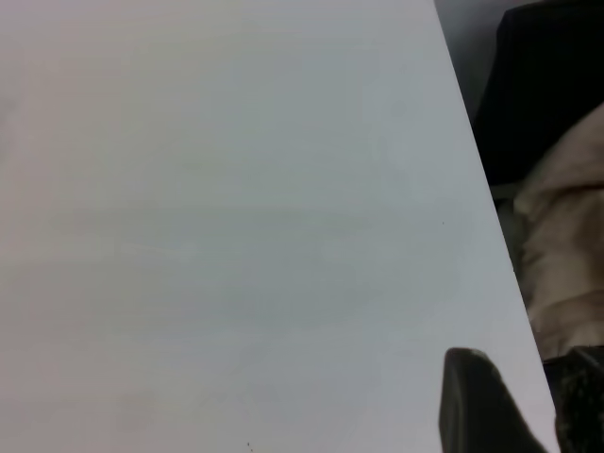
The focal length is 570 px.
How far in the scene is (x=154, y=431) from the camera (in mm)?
416

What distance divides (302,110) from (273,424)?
0.31 m

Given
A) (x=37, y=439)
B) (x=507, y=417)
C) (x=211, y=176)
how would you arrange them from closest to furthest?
(x=507, y=417), (x=37, y=439), (x=211, y=176)

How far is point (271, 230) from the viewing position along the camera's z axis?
1.676 ft

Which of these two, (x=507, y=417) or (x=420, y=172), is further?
(x=420, y=172)

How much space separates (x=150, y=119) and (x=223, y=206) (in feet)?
0.39

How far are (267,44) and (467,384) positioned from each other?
22.50 inches

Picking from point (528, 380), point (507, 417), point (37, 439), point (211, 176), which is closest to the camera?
point (507, 417)

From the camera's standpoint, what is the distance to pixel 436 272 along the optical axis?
20.20 inches

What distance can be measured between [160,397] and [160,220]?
0.15 meters

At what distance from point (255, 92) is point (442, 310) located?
0.933 feet

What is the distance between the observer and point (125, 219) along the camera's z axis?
19.62 inches

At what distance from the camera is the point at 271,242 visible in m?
0.51

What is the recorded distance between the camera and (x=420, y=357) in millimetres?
472

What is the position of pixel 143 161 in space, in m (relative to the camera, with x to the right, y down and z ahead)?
(-0.141, -0.064, 0.530)

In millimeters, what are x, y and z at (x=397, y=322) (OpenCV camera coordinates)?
(85, 77, 484)

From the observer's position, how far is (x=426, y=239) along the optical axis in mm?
528

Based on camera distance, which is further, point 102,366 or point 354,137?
point 354,137

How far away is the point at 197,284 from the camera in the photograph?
18.75 inches

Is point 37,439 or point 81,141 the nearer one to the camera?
point 37,439

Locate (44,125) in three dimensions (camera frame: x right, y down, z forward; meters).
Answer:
(-0.233, -0.098, 0.535)

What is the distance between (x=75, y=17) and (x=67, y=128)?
0.490 feet

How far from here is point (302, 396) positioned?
0.44 m
